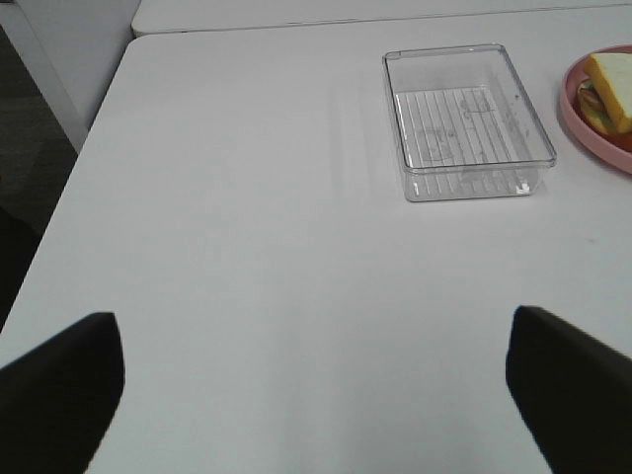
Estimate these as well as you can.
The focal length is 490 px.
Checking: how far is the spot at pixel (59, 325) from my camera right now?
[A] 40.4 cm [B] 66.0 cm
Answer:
A
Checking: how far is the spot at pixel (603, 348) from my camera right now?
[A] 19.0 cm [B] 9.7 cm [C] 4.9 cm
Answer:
B
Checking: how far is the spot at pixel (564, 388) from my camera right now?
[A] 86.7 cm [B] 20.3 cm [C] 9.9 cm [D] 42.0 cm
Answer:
C
